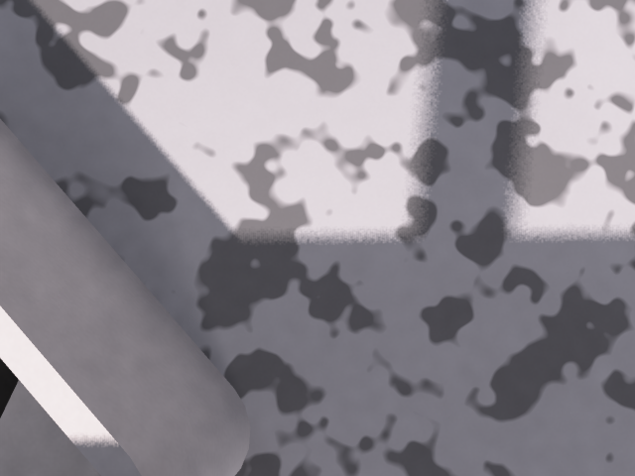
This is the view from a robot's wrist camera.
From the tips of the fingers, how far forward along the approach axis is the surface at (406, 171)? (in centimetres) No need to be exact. 4
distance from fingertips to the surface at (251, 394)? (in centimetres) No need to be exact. 4
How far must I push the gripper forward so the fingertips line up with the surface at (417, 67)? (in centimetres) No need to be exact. 5
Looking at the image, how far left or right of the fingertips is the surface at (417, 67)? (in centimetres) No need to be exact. right: 1
